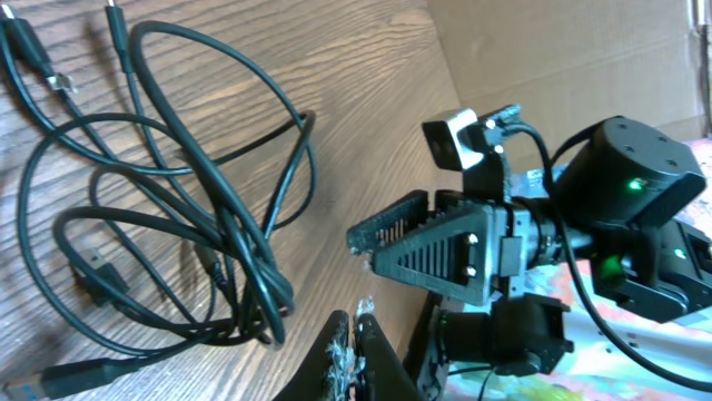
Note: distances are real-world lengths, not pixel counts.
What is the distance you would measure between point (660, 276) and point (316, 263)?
27.5cm

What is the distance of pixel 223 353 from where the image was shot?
0.817 feet

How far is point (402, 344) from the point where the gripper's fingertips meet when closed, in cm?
38.7

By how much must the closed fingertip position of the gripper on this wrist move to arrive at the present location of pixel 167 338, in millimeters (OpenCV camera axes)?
(-116, 50, 125)

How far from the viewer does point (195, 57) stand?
270mm

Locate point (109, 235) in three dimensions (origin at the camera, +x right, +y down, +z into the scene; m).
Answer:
(-0.141, 0.019, 0.203)

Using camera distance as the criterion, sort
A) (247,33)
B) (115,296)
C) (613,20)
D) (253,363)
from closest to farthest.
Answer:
(115,296) < (253,363) < (247,33) < (613,20)

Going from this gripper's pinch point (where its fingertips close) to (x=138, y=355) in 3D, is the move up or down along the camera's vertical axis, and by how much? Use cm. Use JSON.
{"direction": "down", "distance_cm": 5.2}

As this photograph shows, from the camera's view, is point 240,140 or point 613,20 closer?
point 240,140

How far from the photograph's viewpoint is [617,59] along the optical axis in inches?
27.81

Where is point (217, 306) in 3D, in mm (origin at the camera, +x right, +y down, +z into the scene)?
(-98, 73, 252)

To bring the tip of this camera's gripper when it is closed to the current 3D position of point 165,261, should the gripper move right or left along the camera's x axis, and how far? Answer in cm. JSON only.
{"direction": "left", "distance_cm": 12.0}

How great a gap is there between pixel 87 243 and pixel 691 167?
370 mm

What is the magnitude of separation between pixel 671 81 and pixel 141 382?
0.937 metres

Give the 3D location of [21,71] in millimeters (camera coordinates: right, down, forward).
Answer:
(-171, -66, 182)

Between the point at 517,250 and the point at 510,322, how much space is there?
0.208m

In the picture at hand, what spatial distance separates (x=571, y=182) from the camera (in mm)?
267

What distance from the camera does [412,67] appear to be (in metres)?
0.641

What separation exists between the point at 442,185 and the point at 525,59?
35.9 cm

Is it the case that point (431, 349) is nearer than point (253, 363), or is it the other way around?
point (253, 363)

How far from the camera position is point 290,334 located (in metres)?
0.303

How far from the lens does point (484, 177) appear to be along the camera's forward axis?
265 millimetres

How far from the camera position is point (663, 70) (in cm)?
68.6

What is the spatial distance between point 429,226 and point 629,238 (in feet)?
0.545

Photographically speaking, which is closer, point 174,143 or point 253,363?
point 174,143

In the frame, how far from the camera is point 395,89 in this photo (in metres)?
0.565

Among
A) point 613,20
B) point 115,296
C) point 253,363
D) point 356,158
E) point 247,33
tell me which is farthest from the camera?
point 613,20
